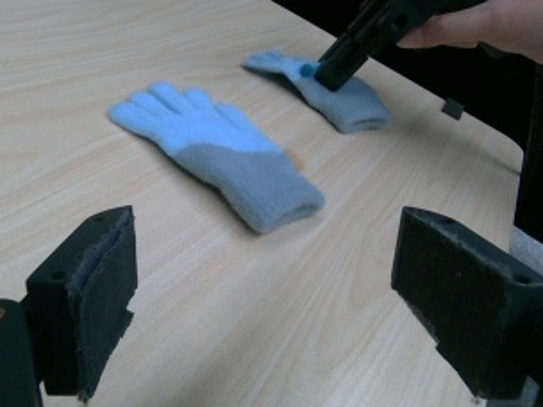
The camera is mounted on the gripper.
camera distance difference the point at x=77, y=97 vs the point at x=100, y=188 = 42 mm
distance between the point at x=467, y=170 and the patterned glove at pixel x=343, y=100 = 124 mm
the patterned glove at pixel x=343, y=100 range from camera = 328 mm
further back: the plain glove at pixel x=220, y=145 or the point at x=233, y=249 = the plain glove at pixel x=220, y=145
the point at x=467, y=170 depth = 351 mm
